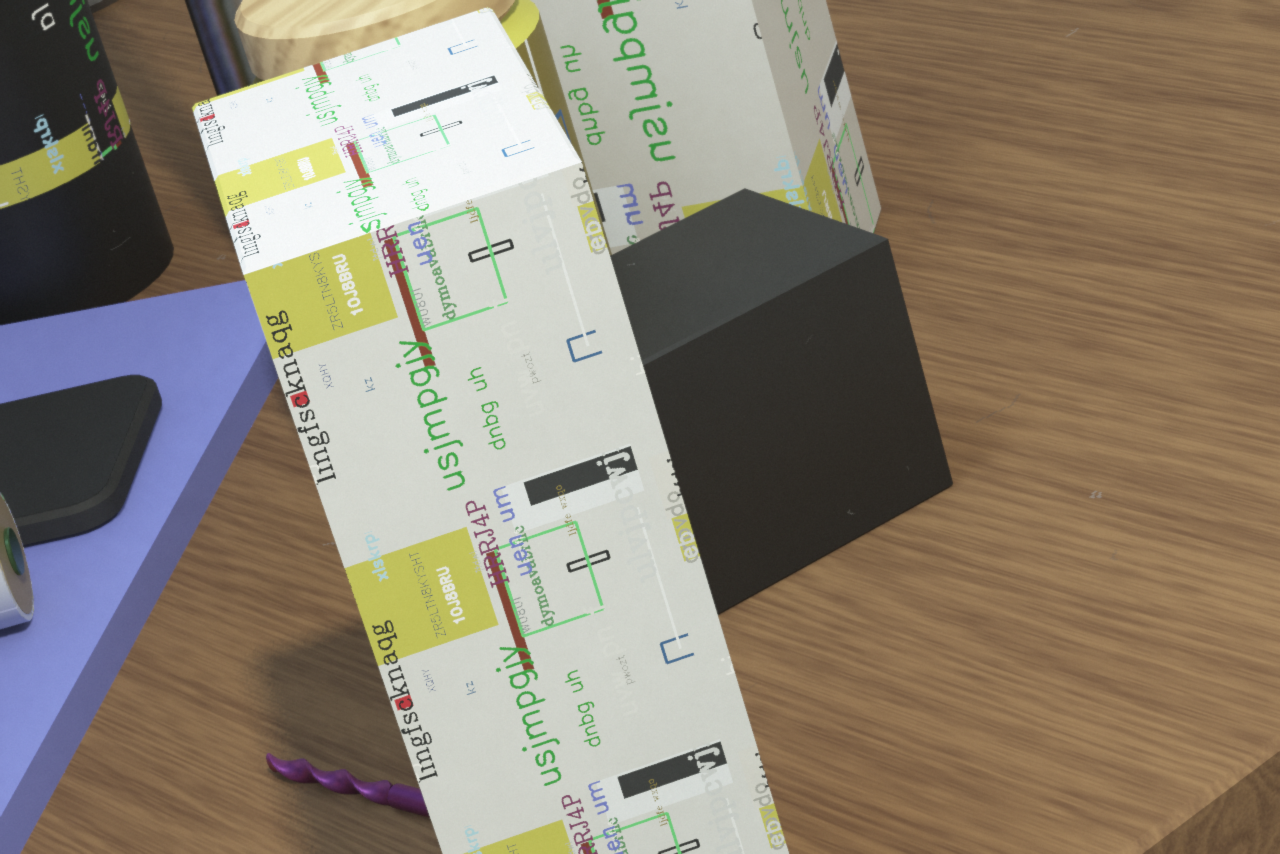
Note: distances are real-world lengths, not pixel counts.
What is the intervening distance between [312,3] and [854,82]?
28.3 centimetres

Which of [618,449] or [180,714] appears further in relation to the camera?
[180,714]

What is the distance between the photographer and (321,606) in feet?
2.96

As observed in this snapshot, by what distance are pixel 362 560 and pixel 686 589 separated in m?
0.06

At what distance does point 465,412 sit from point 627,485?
0.03m

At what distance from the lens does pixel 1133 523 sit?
83.2 centimetres

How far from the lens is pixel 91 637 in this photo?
894 millimetres

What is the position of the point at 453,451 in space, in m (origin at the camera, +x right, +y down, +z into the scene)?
(-0.030, 0.004, 0.635)

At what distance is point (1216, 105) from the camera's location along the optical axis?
3.354ft

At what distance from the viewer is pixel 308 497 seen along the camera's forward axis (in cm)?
95.7

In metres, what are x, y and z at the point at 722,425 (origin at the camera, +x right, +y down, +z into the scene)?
(0.017, 0.000, 0.833)

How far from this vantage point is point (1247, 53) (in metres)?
1.05

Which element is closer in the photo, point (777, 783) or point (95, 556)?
point (777, 783)

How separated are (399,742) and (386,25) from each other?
0.502 ft

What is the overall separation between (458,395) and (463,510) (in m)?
0.02

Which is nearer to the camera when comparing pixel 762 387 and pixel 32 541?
pixel 762 387

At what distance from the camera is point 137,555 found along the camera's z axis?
3.042 feet

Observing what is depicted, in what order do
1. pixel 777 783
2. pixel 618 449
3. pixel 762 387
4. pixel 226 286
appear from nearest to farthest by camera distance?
pixel 618 449, pixel 777 783, pixel 762 387, pixel 226 286

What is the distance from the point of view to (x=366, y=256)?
0.62 m

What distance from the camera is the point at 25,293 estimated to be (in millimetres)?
1095

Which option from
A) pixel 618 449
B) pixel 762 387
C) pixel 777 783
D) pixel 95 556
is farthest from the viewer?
pixel 95 556

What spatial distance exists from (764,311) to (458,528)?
8.01 inches

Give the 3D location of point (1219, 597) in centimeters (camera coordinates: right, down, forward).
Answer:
(11.7, 3.4, 79.4)
